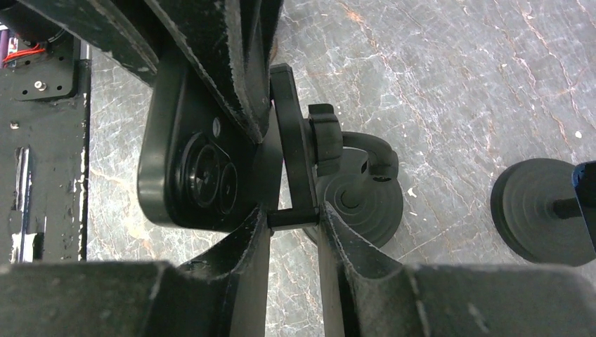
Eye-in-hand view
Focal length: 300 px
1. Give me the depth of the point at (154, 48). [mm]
Looking through the camera, the point at (154, 48) is about 68mm away.
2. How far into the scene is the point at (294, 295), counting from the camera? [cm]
Seen from the camera, the point at (294, 295) lies at a depth of 30.3cm.
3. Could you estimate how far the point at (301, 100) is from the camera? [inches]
The point at (301, 100) is at a depth of 13.9in.
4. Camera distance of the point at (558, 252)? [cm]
The depth of the point at (558, 252) is 29.4cm.
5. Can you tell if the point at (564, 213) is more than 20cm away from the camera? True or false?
true
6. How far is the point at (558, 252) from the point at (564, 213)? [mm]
The segment joining the point at (558, 252) and the point at (564, 213) has a length of 39mm.
